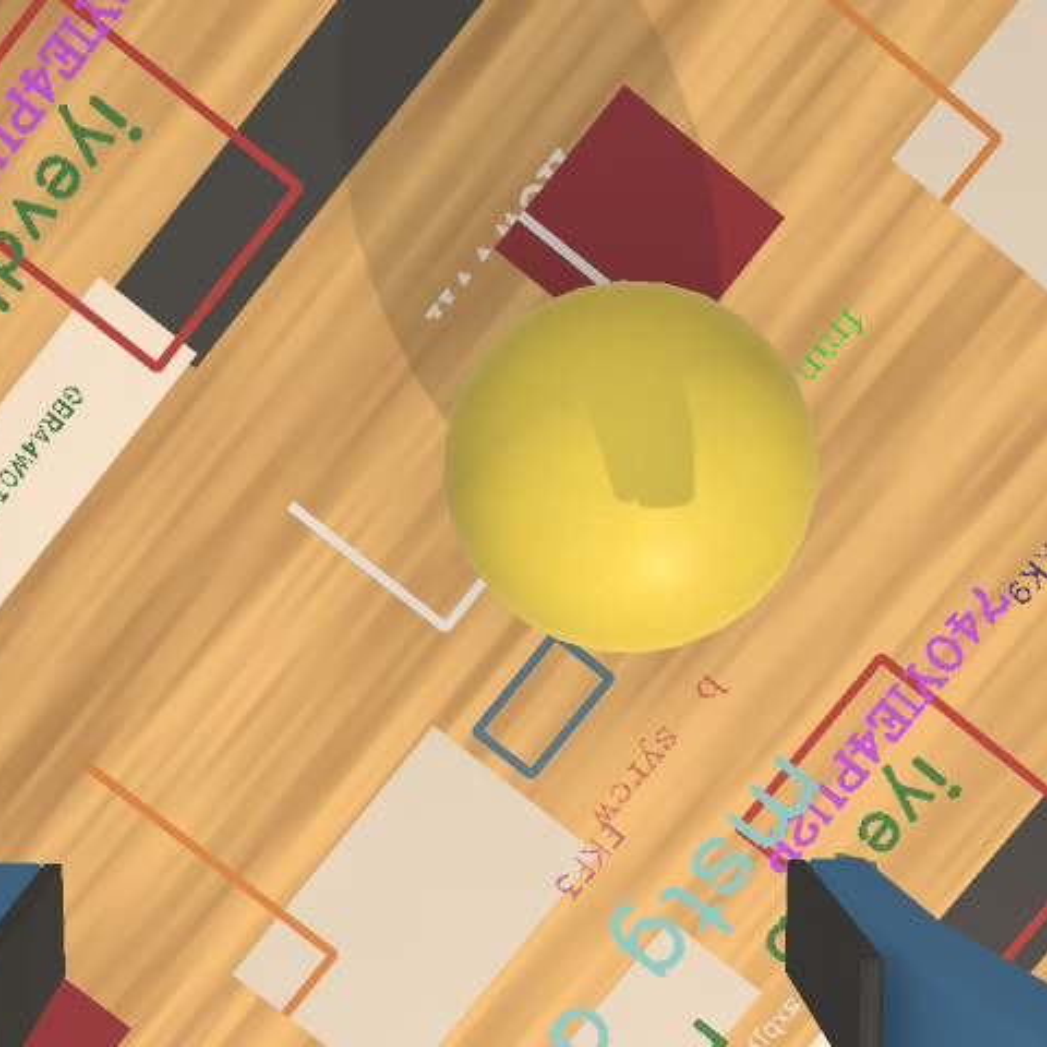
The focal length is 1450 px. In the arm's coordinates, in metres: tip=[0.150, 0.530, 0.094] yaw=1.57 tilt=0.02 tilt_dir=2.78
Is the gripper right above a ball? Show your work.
Ball: pixel (631, 467)
Where the gripper would land: (422, 737)
Gap right in the image ≈ 0.028 m
Gap up in the image ≈ 0.050 m
Image right, in the arm's axes = (cos(yaw), sin(yaw)) = (cos(1.57), sin(1.57)) = (0.001, 1.000)
Image up, in the arm's axes = (-sin(yaw), cos(yaw)) = (-1.000, 0.001)
Move = gap right · image right + gap up · image up = 0.028 · (0.001, 1.000) + 0.050 · (-1.000, 0.001) = (-0.050, 0.028) m
Goal = tip + move = (0.150, 0.530) + (-0.050, 0.028) = (0.100, 0.558) m
Length of the move = √((-0.050)² + 0.028²) = 0.057 m
Lined up (within 0.02 m)? 0.057 ≥ 0.02, so no
